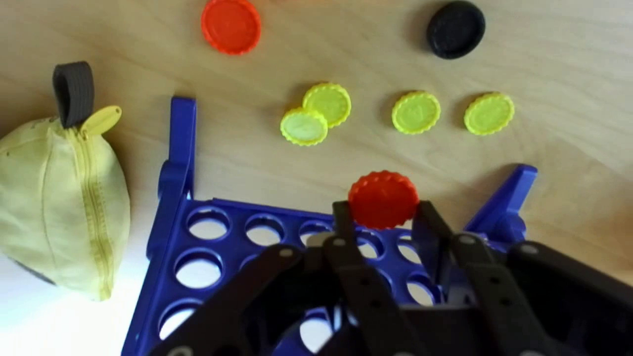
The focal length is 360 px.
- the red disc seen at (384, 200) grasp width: 0.031 m.
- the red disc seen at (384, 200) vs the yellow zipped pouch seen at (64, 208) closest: The red disc.
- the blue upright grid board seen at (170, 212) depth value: 0.227 m.
